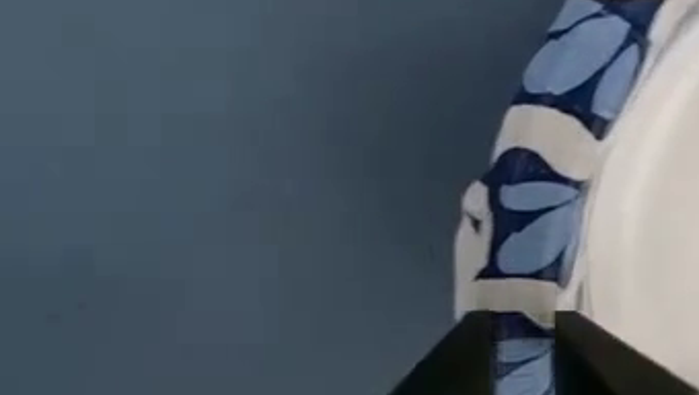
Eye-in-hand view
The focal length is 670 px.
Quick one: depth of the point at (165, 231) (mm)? That's 157 millimetres.
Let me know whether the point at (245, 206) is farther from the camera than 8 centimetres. yes
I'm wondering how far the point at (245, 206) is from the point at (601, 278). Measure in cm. Around 8.0 centimetres, point to point.
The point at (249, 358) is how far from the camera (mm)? The point at (249, 358) sits about 168 millimetres away.
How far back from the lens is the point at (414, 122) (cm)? It's roughly 15.0 centimetres from the lens.
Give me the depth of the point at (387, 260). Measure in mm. Around 161 millimetres.
